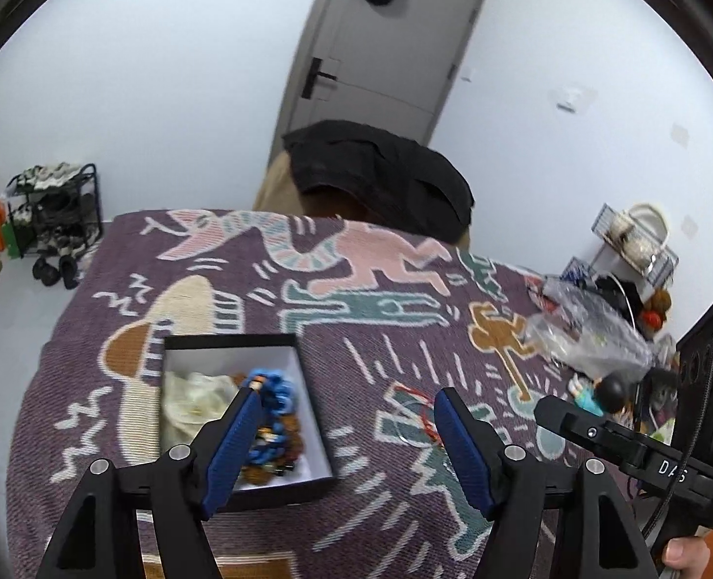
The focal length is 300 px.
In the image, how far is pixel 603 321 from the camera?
0.415 metres

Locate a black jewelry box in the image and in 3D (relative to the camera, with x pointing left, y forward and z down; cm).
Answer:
(264,339), at (6.8, 21.5, 3.7)

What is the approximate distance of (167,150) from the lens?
1238 mm

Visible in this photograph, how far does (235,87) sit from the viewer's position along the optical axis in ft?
3.825

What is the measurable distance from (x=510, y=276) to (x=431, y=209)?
0.231 metres

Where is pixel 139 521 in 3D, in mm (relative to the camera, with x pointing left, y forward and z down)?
(144, 115, 151)

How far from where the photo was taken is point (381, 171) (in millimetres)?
649

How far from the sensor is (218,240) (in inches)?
15.05

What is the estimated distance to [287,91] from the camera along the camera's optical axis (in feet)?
4.132

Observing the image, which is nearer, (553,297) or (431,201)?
(553,297)

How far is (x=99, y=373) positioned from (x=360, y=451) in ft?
0.785

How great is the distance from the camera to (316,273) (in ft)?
1.303

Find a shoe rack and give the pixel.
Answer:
[54, 206]

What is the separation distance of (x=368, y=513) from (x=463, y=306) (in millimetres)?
340

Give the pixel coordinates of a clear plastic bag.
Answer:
(588, 329)

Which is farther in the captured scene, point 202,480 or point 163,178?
point 163,178

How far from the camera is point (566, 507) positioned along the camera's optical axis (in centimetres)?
5.3

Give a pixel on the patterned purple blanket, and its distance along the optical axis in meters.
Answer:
[343, 314], 0.349 meters

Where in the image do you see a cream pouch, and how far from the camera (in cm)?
(191, 397), 16.7 cm

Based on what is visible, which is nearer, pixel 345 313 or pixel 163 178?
pixel 345 313

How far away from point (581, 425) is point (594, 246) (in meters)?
0.959

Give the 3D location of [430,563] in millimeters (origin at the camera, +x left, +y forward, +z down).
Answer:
(-58, 150, 203)

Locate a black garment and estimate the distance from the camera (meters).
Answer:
[377,177], 0.649 meters
